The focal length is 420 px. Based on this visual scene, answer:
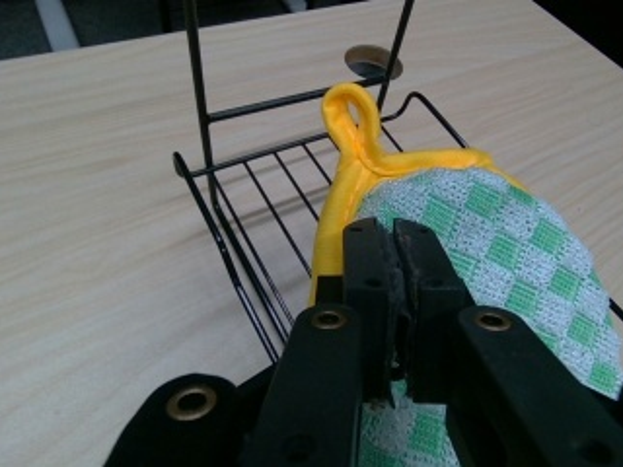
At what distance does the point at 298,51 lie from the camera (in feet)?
1.136

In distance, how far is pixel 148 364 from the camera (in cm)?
19.7

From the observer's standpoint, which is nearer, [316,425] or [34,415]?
[316,425]

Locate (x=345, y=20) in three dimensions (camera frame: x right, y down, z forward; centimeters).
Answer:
(3.2, -19.6, 38.3)

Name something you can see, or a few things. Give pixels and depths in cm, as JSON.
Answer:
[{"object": "pot holder", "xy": [499, 253], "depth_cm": 12.8}]

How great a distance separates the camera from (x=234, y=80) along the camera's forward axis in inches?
12.40

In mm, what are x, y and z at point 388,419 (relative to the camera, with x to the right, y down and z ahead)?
(17, 42, 93)

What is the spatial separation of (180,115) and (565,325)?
0.257 metres

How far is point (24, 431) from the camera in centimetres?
17.9

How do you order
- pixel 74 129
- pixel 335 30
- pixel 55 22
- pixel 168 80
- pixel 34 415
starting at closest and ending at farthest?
pixel 34 415 → pixel 74 129 → pixel 168 80 → pixel 335 30 → pixel 55 22

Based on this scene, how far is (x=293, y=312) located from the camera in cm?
21.8

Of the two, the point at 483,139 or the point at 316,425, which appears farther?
the point at 483,139

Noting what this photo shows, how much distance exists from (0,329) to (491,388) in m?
0.218

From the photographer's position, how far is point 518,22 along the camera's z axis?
0.423 meters

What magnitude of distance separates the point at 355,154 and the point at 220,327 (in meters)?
0.117

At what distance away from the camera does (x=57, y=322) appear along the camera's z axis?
0.205 m

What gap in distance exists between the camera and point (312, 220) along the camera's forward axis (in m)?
0.251
